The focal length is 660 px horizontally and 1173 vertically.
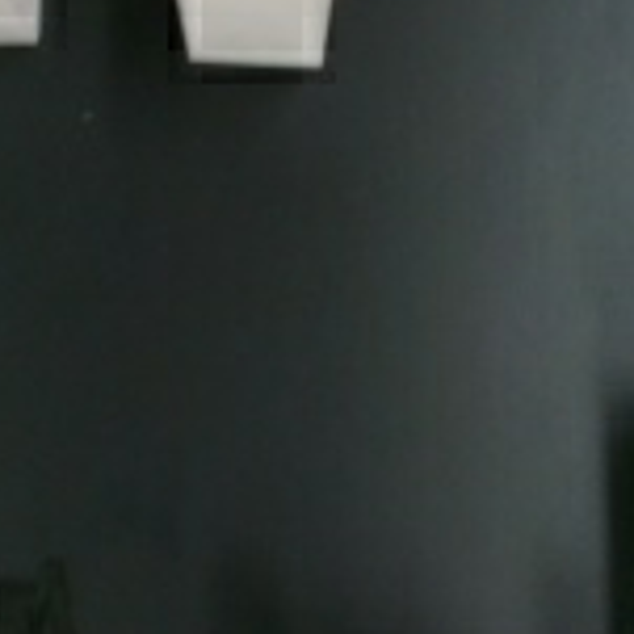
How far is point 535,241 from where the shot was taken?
0.495 ft

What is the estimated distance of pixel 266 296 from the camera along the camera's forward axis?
5.74 inches

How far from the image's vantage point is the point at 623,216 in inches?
6.00

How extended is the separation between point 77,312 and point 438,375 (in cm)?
7.9

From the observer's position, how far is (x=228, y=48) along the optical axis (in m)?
0.143

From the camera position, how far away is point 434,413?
0.482ft

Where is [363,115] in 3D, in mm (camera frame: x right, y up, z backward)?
(10, 26, -150)

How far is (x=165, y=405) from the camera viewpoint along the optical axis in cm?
14.3

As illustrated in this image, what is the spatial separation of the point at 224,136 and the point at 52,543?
6.1 cm

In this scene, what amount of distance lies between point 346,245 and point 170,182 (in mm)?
40

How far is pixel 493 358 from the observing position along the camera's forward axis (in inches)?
5.85

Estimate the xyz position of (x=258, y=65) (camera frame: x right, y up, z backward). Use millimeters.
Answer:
(-13, 32, -148)

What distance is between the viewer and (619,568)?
0.485 ft

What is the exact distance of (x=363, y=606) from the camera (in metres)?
0.143

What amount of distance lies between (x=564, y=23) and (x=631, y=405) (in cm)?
5.1

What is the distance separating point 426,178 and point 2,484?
0.099m

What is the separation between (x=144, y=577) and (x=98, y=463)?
0.017m

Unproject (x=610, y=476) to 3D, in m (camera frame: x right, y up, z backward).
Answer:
(0.065, -0.020, -0.149)
